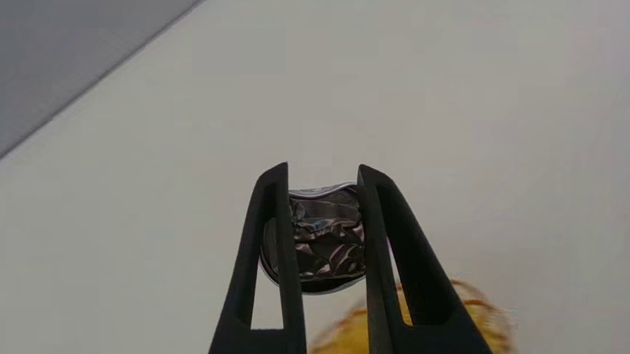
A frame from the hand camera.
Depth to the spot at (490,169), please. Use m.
0.377 metres
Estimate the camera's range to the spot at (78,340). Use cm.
35.6 centimetres
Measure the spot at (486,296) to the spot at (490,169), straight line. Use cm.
10.0 centimetres
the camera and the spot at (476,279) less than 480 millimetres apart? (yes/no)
yes
